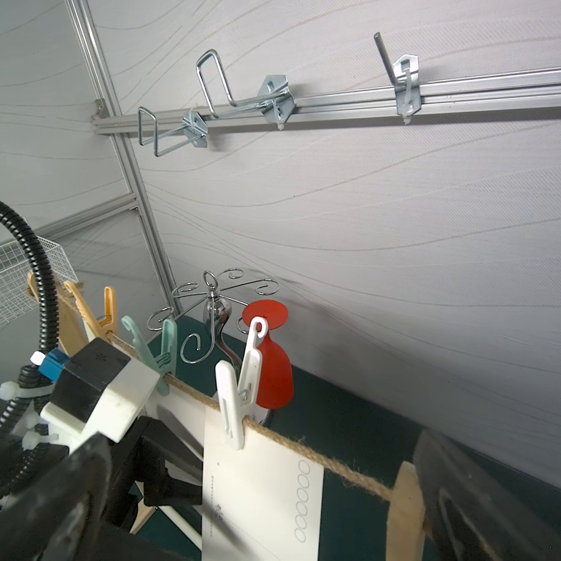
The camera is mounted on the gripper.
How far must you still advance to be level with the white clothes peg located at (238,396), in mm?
Roughly 81 mm.
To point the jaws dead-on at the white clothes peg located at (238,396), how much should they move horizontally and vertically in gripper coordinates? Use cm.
Shift 1.4 cm left and 6.3 cm down.
